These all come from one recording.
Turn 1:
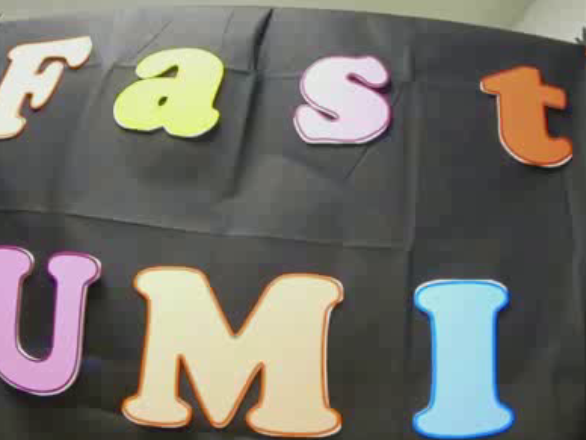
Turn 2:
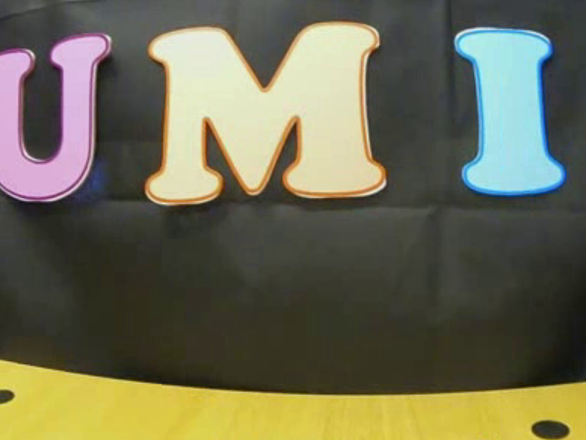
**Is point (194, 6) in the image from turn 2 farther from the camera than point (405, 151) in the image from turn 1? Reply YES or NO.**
NO

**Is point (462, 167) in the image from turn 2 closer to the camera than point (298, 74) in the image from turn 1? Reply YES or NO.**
YES

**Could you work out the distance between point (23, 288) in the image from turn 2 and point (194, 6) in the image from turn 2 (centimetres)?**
62.3 cm

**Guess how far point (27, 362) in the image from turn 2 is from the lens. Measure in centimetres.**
82.4 cm

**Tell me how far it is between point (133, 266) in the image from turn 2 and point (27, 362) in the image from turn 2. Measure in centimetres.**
33.3 cm

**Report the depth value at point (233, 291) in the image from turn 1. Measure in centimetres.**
82.0 cm

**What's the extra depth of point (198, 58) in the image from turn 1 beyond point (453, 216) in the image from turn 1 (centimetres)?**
18.4 cm

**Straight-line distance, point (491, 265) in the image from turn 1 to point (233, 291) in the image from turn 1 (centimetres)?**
44.4 cm

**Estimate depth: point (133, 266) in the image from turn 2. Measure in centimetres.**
78.7 cm

